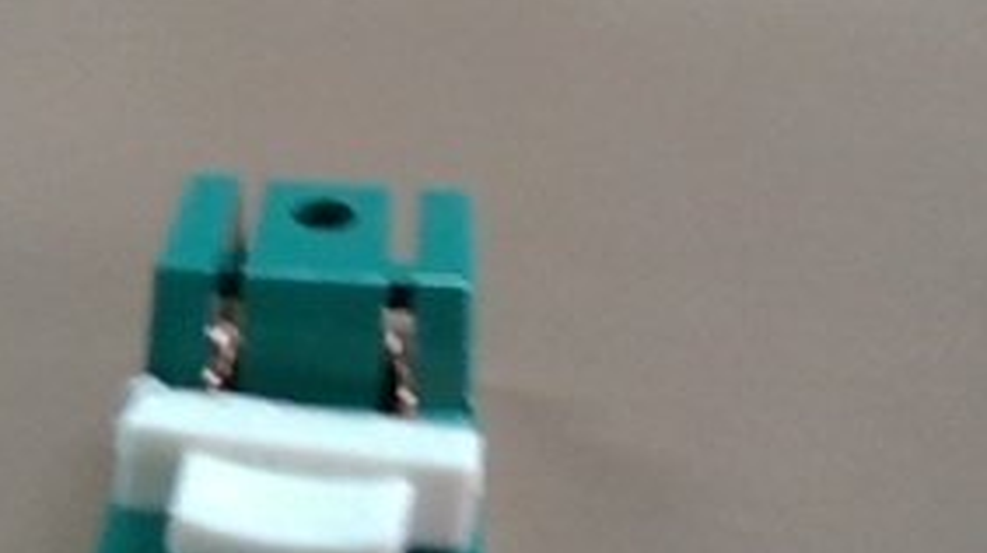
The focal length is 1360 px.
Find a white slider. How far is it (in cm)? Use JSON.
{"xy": [271, 488], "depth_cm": 13.7}
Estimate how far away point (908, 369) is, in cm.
24.8
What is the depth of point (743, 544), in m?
0.202
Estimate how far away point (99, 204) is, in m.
0.277
